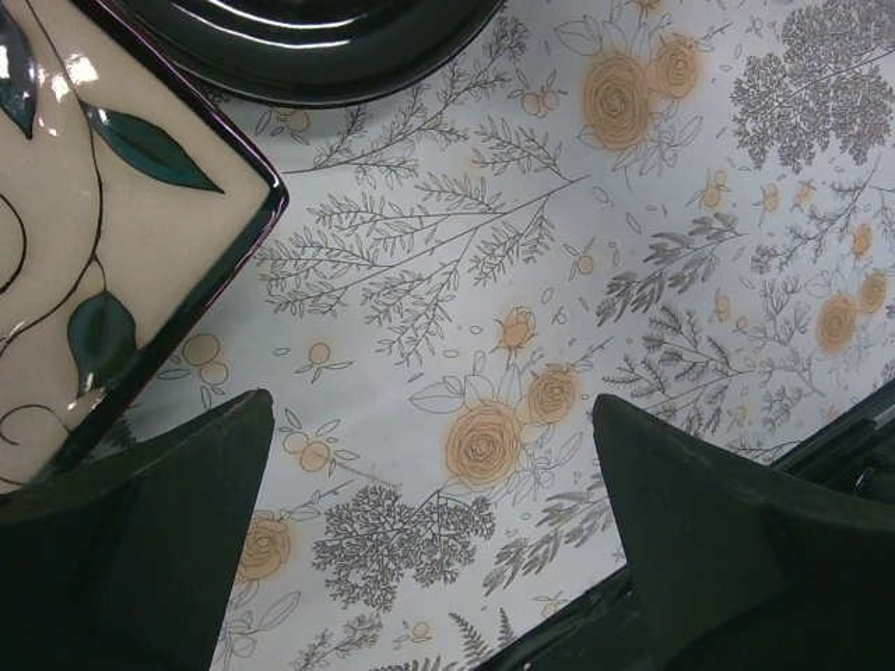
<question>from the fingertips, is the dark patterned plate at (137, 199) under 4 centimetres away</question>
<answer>no</answer>
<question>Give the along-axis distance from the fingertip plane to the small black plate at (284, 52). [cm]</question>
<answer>10.2 centimetres</answer>
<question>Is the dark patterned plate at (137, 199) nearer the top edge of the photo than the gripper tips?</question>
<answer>yes</answer>
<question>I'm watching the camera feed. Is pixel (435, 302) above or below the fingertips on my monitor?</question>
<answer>above</answer>
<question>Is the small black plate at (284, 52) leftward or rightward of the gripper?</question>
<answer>left</answer>
